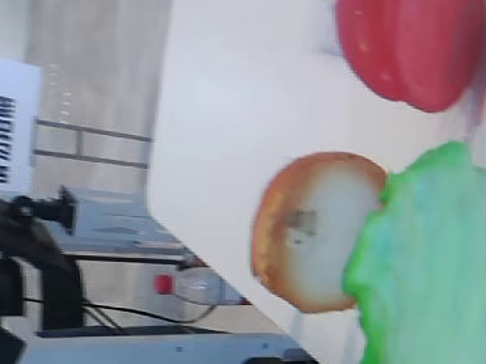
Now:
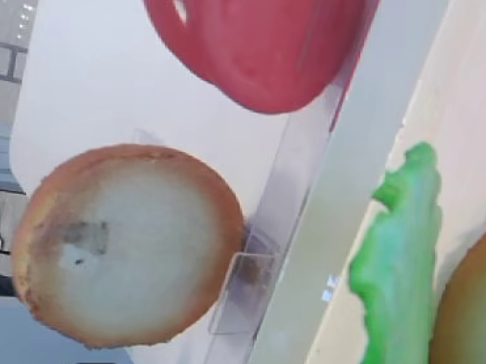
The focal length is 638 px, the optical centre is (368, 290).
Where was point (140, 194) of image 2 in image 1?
[336, 188]
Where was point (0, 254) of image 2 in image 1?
[88, 312]
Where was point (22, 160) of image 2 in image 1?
[165, 204]
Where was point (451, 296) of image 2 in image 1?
out of view
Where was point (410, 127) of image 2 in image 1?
out of view
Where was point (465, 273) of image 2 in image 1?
out of view
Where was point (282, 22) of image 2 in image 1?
[442, 44]
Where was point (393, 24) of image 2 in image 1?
out of view
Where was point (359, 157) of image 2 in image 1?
out of view
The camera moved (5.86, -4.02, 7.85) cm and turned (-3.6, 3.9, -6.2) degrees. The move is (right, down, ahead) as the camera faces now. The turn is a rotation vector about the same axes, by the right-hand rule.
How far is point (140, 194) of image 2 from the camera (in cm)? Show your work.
Match in image 1: (336, 188)
Lens distortion: small
Without the rotation = (336, 188) rotated by (3.6, -3.9, 6.2) degrees = (305, 141)
Disparity in x = 305 - 140 = 165 px
Pixels from centre = 305 - 368 = -63 px
Depth = (focal length * move right - pixels from centre * move ahead) / disparity = (638 * 5.86 - (-63) * 7.85) / 165 = (3738.68 - (-494.55)) / 165 = 4233.23 / 165 = 25.7 cm
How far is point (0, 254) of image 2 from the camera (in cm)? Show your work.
Match in image 1: (88, 312)
Lens distortion: too large to triangulate
Depth by eye ~ 206.4 cm
